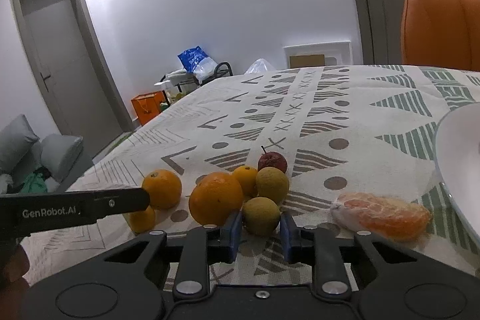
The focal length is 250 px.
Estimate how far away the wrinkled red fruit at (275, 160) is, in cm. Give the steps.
Actual size ≈ 2.4 cm
Opposite edges: (259, 158), (286, 162)
Size in pixels = √((286 − 259)² + (162 − 158)²) = 27 px
Distance = focal length × actual size ÷ size in pixels = 250 × 2.4 ÷ 27 = 22.2 cm
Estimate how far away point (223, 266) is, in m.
0.158
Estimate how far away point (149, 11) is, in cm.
180.5
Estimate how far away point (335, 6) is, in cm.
133.2
